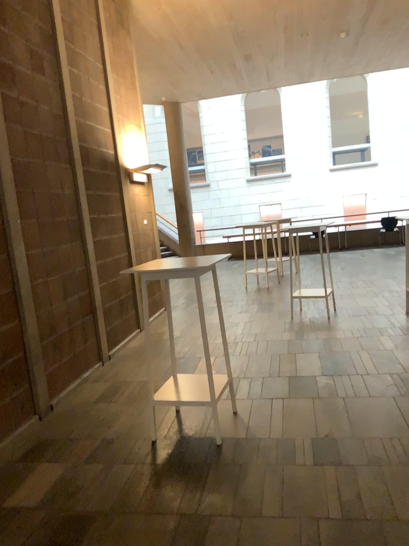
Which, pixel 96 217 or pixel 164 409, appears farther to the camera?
pixel 96 217

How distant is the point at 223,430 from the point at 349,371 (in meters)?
1.41

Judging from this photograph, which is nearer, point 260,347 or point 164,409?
point 164,409

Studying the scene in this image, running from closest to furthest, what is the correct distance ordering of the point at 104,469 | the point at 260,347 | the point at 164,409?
the point at 104,469 < the point at 164,409 < the point at 260,347

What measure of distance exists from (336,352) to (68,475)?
2.73 metres

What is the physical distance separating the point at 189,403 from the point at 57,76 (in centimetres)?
339

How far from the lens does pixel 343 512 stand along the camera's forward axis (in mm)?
2176

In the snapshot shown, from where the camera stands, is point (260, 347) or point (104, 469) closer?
point (104, 469)

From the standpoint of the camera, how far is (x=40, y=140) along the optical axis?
12.9 feet

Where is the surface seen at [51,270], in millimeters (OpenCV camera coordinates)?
(-1344, -5, 3924)

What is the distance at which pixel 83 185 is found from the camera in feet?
15.4

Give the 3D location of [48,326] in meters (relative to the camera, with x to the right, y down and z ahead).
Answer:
(-1.32, 0.46, 3.81)

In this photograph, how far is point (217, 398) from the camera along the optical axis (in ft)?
9.71

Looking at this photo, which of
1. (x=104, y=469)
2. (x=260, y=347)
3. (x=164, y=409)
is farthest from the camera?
(x=260, y=347)

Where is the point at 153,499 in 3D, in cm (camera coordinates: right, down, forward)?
(-28, 122, 242)

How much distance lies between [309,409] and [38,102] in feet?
11.2

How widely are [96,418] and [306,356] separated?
81.0 inches

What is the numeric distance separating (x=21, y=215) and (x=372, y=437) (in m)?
2.96

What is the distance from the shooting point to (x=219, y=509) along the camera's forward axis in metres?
2.28

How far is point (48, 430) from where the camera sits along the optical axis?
10.9ft

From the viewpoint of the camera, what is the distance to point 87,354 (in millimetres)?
4492

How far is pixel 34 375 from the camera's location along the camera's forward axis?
3.53 metres

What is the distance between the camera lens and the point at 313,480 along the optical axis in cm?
244
